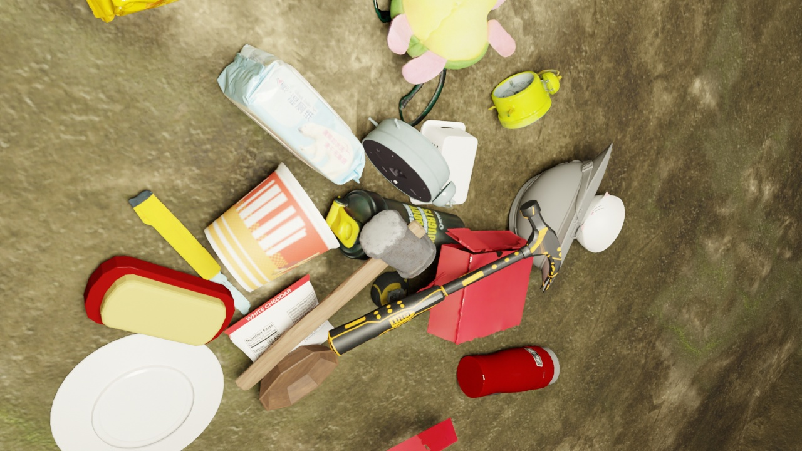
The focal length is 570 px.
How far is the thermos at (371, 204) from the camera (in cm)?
82.5
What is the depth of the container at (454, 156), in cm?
85.8
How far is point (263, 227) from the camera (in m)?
0.643
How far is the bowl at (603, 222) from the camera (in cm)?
110.8
